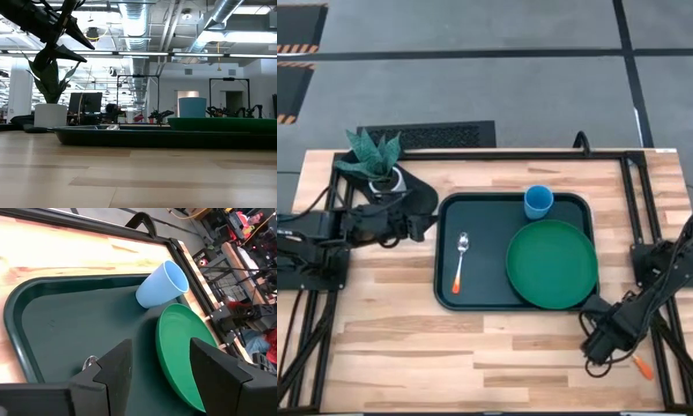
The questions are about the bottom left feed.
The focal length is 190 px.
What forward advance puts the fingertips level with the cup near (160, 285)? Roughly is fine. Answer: About 27 centimetres.
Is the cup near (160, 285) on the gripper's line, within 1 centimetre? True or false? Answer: False.
